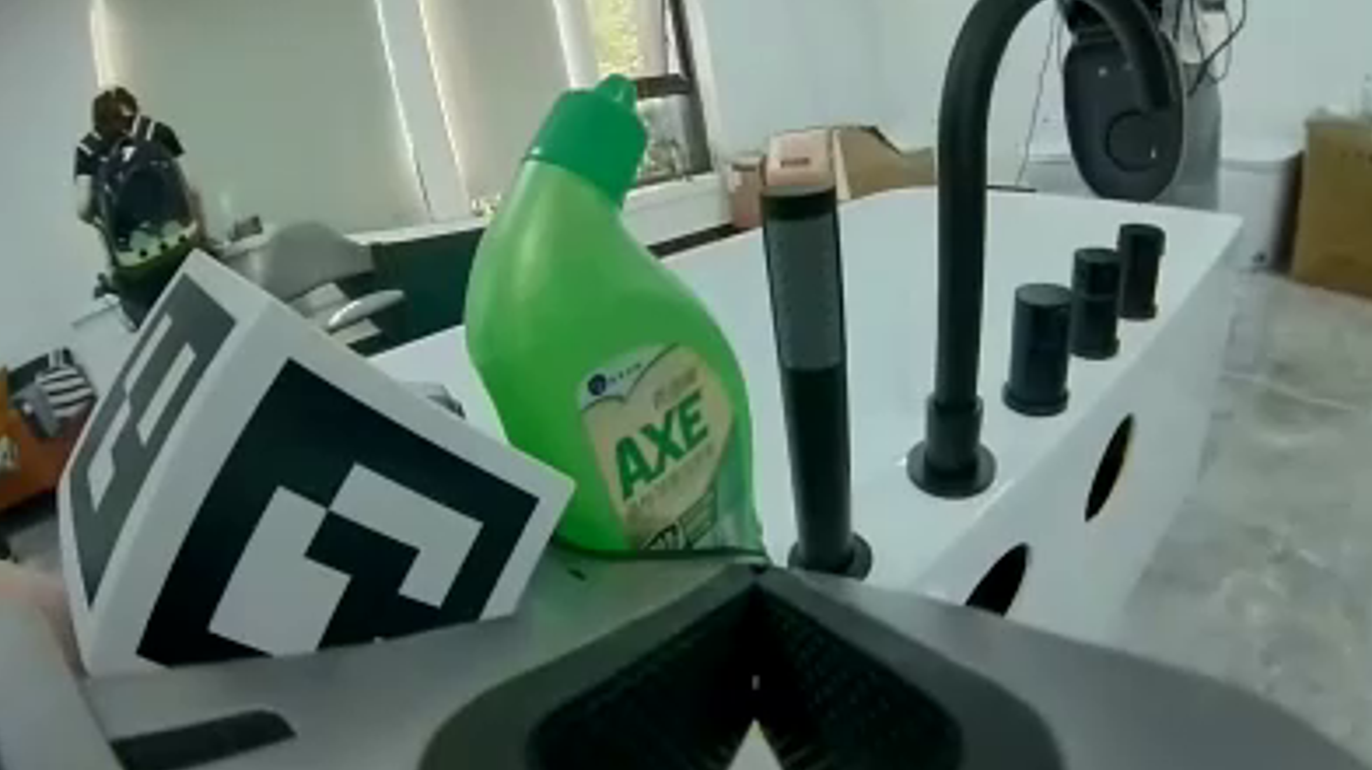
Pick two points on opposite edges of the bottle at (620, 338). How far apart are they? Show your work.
Actual size ~ 6.8 cm
Opposite edges: (484, 391), (706, 306)
Size in the image = sqrt((706 - 484)**2 + (391 - 306)**2) = 238 px
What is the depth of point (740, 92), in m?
3.342
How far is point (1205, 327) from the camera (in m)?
0.561
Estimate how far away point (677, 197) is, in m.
3.268
